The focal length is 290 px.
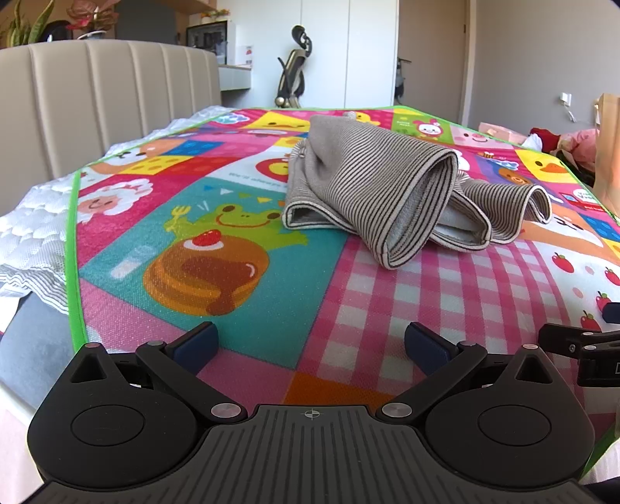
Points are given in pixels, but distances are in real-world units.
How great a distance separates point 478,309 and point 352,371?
0.10 m

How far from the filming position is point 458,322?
158mm

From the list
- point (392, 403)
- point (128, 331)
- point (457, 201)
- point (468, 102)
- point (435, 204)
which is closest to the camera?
point (392, 403)

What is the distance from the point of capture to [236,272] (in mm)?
190

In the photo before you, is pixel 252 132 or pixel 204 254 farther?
pixel 252 132

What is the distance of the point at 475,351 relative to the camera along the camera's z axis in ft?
0.28

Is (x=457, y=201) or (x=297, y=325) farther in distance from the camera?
(x=457, y=201)

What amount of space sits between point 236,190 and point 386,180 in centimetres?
18.6

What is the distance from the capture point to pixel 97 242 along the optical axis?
0.21 meters

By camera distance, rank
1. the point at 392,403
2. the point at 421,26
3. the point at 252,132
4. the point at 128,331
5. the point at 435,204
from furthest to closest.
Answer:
1. the point at 421,26
2. the point at 252,132
3. the point at 435,204
4. the point at 128,331
5. the point at 392,403

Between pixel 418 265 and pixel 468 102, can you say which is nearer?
pixel 418 265

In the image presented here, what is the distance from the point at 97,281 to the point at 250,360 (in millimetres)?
139

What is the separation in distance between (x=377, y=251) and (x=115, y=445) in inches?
6.56

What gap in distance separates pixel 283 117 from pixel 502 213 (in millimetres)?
749

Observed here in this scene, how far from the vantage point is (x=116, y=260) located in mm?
196

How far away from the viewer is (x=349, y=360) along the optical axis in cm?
13.9

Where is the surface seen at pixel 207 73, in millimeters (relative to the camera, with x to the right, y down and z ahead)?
(-466, -837, 1072)

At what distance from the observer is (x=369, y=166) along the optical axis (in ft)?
0.62

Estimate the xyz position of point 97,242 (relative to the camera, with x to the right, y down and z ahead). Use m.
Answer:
(-0.194, -0.013, 0.214)

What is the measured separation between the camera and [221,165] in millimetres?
370

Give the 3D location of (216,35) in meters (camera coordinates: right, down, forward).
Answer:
(-0.728, -1.725, 1.689)

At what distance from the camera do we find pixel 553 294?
0.17 meters

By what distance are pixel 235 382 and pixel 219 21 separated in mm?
2477
